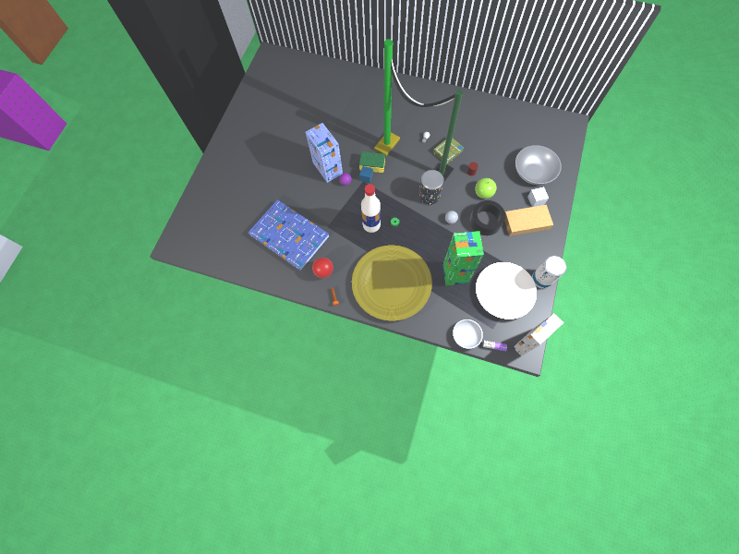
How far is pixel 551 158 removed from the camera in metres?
1.558

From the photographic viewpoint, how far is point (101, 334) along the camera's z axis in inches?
89.81

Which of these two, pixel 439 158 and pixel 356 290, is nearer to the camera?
pixel 356 290

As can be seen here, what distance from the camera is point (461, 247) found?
122.5 cm

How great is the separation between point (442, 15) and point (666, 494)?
2153 millimetres

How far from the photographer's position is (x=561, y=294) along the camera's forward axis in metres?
2.287

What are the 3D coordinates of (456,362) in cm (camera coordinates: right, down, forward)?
(42.5, 41.6, 218.3)

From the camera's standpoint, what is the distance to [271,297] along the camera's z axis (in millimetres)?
2324

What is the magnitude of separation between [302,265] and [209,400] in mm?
1090

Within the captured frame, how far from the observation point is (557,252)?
57.88 inches

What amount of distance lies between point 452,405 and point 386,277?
37.74 inches

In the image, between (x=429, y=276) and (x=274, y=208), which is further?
(x=274, y=208)

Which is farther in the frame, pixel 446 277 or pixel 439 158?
pixel 439 158

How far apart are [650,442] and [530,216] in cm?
132.9

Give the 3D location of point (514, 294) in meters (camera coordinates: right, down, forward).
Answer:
(0.461, 0.054, 1.420)

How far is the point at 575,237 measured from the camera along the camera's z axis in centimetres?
239.2

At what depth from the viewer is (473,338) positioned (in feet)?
4.516

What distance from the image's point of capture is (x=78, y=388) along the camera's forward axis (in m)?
2.191

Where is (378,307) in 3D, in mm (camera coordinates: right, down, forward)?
(28, 95, 1413)

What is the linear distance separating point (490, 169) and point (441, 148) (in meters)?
0.189

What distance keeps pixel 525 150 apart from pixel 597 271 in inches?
42.49
